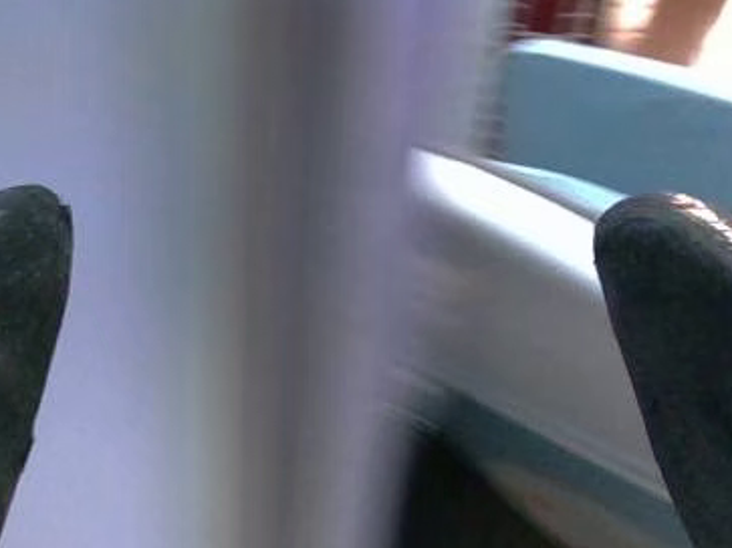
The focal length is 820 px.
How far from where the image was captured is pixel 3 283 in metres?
0.07

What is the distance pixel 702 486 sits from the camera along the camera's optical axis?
0.278ft

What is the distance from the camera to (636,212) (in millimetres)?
97

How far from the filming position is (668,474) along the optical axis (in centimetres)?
9.2

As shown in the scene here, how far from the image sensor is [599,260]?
105 millimetres

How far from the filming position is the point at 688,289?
85 millimetres

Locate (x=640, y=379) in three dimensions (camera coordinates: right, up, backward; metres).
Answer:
(0.030, -0.011, -0.096)

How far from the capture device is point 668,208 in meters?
0.09

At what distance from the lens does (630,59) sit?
69.2 centimetres

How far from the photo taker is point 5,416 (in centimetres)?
7.6
